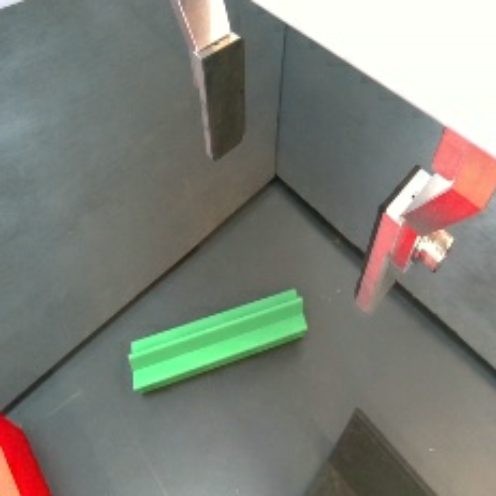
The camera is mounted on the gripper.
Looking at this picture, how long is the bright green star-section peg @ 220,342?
That's around 15 centimeters.
